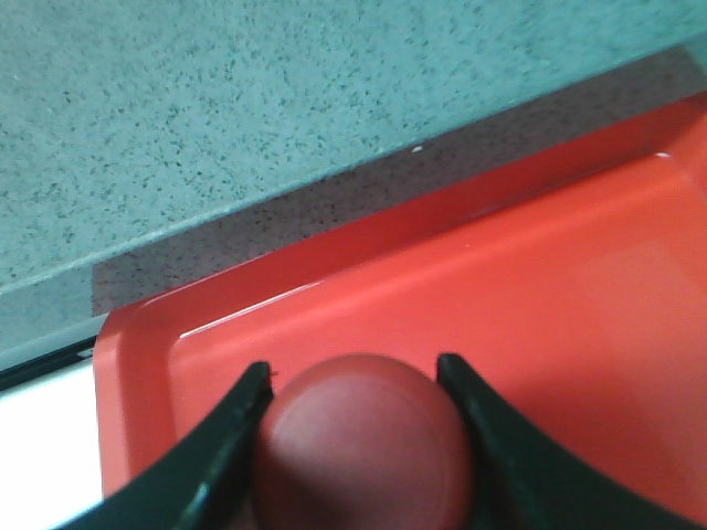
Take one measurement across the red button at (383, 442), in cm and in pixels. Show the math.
True size ≈ 3.3 cm
Edges: (260, 442), (467, 442)
Size in pixels = 467 - 260 = 207 px
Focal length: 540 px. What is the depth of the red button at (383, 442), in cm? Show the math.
Depth = focal length * true size / size in pixels = 540 * 3.3 / 207 = 8.6 cm
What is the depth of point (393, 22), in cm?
24.3
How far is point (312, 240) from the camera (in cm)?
26.1
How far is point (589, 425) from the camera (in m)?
0.234
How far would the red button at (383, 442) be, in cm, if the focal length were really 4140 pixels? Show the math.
Depth = focal length * true size / size in pixels = 4140 * 3.3 / 207 = 66.0 cm
